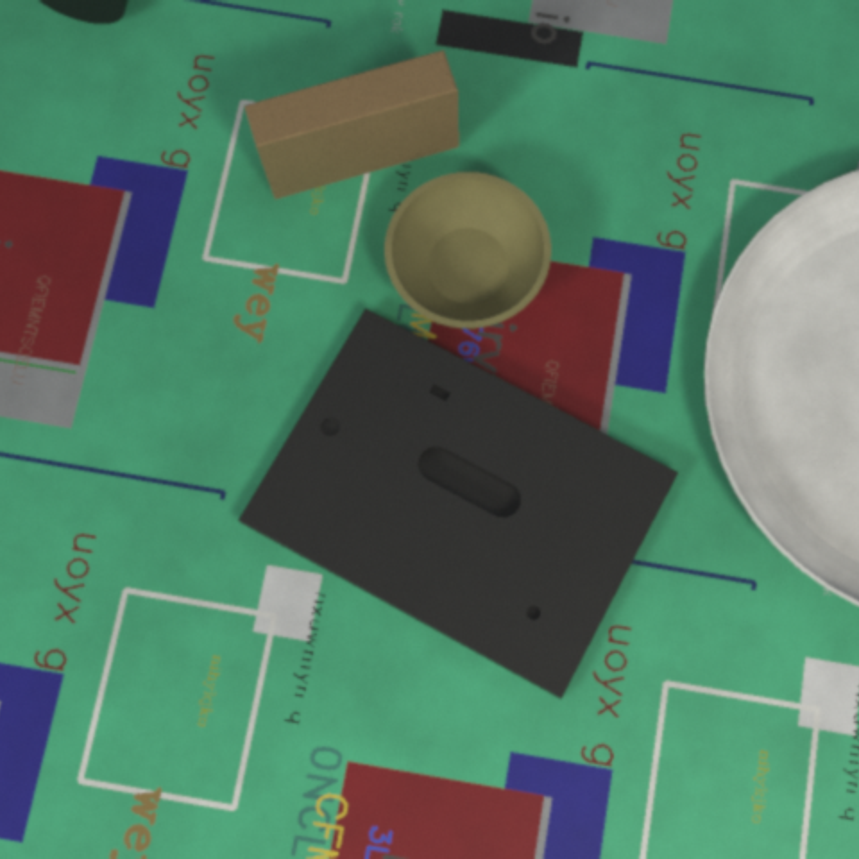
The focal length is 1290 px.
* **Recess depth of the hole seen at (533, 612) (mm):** 4
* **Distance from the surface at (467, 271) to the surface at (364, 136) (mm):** 83
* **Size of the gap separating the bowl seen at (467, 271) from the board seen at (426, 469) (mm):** 12
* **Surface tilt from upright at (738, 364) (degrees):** 65
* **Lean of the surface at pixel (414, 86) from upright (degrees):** 90
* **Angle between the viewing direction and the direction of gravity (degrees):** 14
